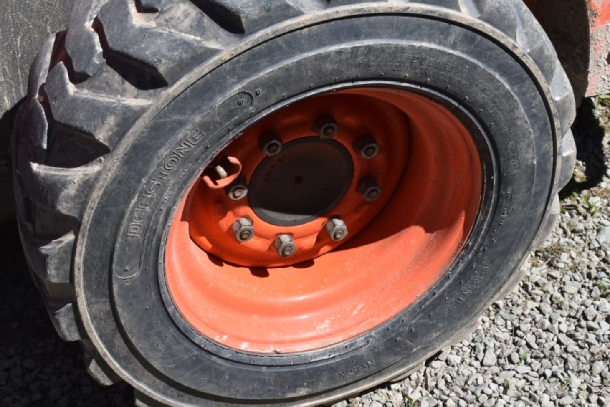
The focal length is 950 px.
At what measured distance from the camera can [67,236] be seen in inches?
84.1

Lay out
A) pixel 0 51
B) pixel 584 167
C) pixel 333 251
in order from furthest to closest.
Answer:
pixel 584 167 > pixel 333 251 > pixel 0 51

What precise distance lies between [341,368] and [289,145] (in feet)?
2.20

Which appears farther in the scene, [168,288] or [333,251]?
[333,251]

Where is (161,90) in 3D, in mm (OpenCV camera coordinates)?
(-300, -236, 1986)

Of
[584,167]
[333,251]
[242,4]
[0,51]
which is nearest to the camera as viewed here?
[242,4]

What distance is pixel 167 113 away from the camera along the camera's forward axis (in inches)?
79.3

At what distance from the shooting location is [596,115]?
12.8 feet

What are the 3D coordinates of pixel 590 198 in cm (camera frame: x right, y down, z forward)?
(108, -2, 359)

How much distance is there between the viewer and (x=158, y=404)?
2.57m

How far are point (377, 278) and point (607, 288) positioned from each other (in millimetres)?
955

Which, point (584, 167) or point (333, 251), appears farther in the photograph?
point (584, 167)

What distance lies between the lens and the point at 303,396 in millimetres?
2710

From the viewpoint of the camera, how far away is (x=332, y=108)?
8.08ft

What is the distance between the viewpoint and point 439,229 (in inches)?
106

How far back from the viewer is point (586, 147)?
3.81 metres

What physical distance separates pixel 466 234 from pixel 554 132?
1.25ft

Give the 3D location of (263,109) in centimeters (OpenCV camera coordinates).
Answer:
(-9, -21, 210)

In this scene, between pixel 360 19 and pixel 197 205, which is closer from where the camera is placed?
pixel 360 19

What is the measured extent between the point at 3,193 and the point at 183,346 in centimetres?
67

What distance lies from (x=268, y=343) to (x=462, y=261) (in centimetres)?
59

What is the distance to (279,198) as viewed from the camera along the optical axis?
2.58 metres

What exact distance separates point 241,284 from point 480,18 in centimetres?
101
